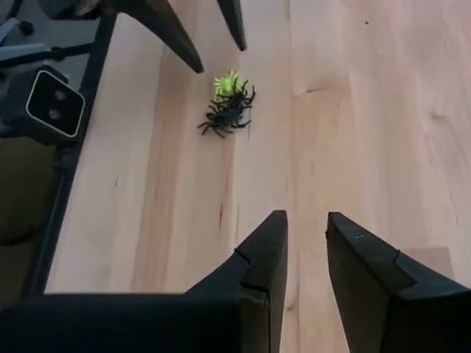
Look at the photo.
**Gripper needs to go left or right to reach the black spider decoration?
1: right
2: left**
2: left

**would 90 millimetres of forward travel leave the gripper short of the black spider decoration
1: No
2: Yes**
2: Yes

